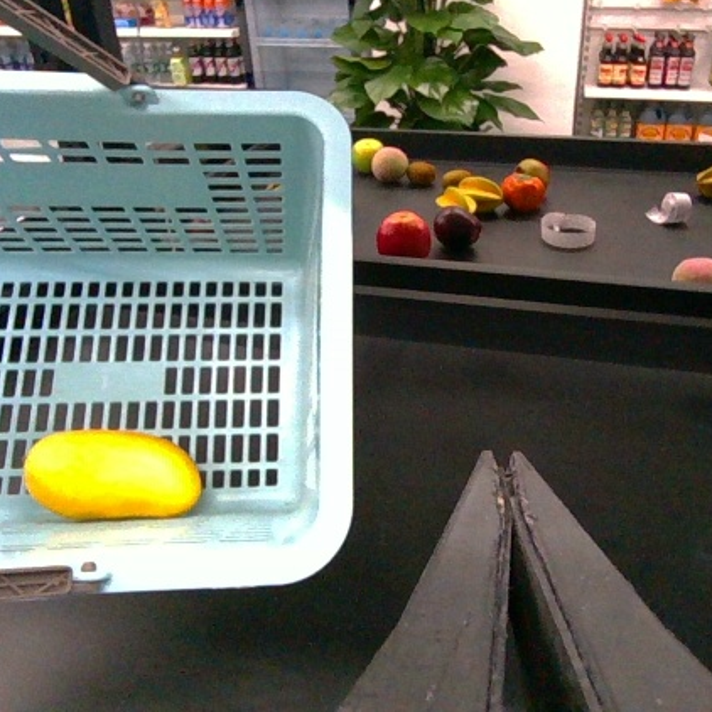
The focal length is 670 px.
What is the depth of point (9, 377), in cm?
51.4
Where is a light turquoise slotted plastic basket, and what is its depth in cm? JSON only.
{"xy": [142, 264], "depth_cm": 54.2}
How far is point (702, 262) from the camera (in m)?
1.004
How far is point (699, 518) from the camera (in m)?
0.644
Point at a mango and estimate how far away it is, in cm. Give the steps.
Position in the image: (85, 474)
Opposite edges: (24, 475), (199, 475)
Apparent size = 199 - 24 = 175 px
Physical size: about 11.0 cm
Distance = focal length * physical size / apparent size = 670 * 11.0 / 175 = 42.1 cm
